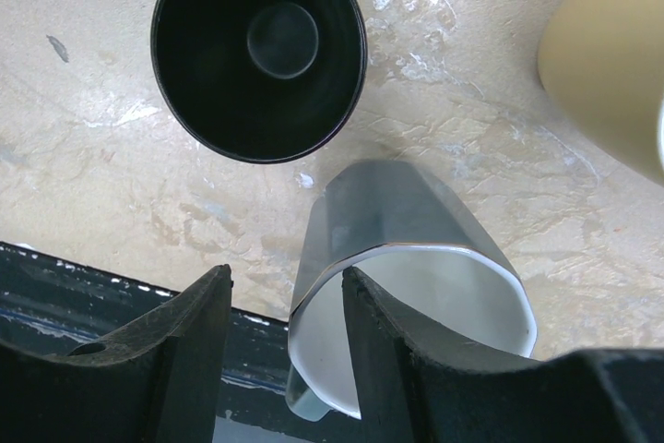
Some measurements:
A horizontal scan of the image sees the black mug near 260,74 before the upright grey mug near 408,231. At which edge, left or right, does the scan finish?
right
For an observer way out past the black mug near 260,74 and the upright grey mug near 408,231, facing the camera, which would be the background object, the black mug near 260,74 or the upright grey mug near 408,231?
the upright grey mug
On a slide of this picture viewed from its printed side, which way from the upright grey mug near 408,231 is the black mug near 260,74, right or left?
left
